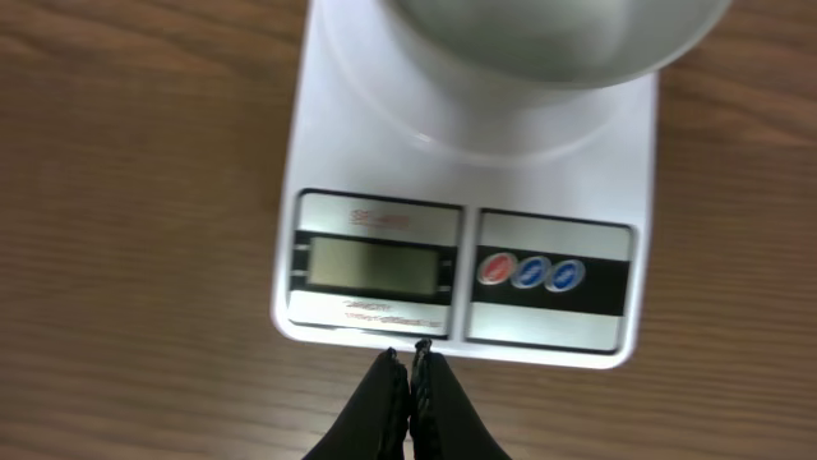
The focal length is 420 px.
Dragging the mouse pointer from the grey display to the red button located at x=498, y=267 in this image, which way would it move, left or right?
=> right
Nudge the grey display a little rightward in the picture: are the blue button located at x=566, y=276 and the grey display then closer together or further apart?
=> closer together
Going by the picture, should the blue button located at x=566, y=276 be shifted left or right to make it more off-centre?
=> right
